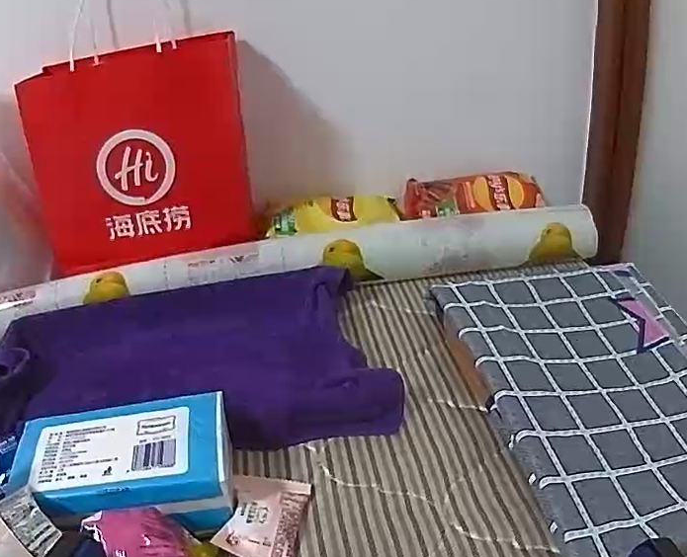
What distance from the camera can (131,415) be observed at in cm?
40.3

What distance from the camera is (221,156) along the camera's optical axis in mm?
615

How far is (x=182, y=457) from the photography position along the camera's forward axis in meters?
0.36

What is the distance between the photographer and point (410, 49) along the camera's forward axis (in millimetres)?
702

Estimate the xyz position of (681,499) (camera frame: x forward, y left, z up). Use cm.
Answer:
(34.5, -22.8, -14.2)

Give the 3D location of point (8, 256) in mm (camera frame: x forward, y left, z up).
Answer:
(611, 374, 36)

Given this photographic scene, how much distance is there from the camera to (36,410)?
0.50m

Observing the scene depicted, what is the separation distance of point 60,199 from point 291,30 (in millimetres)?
320

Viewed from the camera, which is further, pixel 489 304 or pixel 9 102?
pixel 9 102

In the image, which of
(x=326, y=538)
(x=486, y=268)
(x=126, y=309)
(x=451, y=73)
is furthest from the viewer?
(x=451, y=73)

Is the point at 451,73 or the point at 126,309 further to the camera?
the point at 451,73

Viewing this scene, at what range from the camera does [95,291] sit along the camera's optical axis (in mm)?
598

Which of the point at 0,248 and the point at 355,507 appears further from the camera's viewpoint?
the point at 0,248

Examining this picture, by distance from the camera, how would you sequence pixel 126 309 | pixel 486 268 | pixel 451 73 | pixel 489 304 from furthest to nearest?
1. pixel 451 73
2. pixel 486 268
3. pixel 126 309
4. pixel 489 304

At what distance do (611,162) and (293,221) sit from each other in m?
0.43

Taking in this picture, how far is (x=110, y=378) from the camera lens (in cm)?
53.5

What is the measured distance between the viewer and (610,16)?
676 millimetres

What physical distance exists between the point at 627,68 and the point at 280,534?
0.68m

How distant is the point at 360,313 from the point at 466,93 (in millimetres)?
329

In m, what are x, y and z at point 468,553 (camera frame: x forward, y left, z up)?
(0.352, -0.079, -0.173)

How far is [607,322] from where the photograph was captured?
1.731 ft

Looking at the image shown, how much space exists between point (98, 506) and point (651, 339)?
1.546 ft

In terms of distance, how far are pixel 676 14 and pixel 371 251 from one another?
46.2 cm
